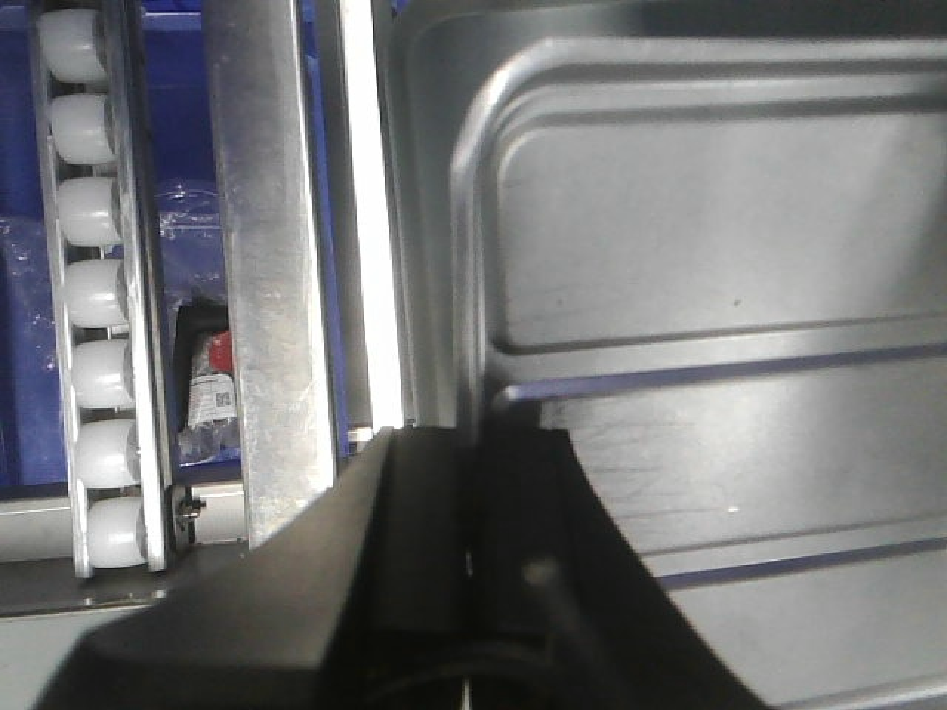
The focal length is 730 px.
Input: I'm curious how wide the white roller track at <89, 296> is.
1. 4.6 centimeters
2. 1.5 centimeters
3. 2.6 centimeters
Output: 3
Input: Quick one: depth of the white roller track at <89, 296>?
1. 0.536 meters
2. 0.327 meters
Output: 2
